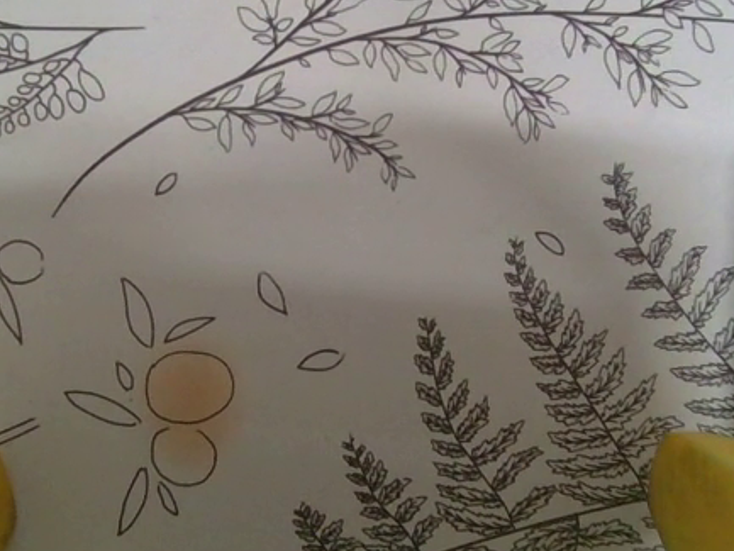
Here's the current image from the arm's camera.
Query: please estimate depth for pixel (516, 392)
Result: About 104 mm
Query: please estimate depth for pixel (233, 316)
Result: About 96 mm
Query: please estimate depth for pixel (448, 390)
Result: About 102 mm
